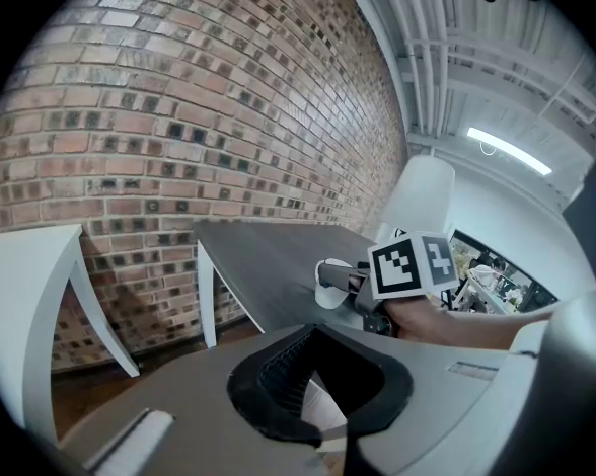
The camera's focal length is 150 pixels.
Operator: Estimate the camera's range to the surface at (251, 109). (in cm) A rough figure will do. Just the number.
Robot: 46
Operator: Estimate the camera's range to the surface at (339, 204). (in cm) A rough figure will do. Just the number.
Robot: 121
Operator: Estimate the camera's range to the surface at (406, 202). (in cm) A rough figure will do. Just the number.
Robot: 26
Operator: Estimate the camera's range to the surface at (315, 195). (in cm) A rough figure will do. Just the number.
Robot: 95
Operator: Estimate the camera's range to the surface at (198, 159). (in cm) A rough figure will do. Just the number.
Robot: 43
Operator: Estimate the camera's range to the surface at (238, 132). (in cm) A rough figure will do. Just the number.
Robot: 48
